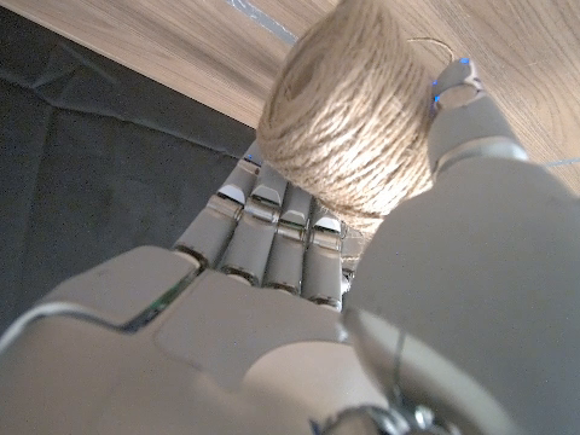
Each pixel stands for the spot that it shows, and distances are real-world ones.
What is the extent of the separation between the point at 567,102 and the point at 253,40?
444 mm

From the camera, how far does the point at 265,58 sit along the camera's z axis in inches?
16.09

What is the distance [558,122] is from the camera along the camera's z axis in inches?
16.01

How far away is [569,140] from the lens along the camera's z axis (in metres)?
0.442

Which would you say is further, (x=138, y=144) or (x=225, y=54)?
(x=138, y=144)

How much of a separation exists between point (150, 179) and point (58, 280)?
206mm

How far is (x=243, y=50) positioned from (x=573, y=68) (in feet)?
1.383

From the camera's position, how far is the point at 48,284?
1.427 ft

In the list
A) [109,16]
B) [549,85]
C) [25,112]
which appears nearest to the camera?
[549,85]

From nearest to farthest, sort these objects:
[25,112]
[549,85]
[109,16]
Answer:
[549,85]
[109,16]
[25,112]

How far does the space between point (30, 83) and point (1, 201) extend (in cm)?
17.5

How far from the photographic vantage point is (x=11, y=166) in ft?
1.402

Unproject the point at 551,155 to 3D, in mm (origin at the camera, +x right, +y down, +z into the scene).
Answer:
(490, -107, 489)

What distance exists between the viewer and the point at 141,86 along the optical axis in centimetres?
51.2

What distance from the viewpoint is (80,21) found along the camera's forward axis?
0.416 metres

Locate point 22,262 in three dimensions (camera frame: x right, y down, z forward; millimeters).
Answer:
(-409, 65, 424)

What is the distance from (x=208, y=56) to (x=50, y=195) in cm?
32.4

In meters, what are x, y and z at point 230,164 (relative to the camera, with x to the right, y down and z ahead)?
(-0.125, -0.101, 0.574)

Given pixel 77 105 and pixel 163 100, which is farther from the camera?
pixel 163 100

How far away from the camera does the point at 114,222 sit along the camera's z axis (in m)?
0.478

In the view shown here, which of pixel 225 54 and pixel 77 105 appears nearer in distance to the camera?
pixel 225 54

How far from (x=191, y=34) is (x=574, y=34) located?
0.461 metres

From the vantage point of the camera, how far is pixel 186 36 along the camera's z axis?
0.402 m
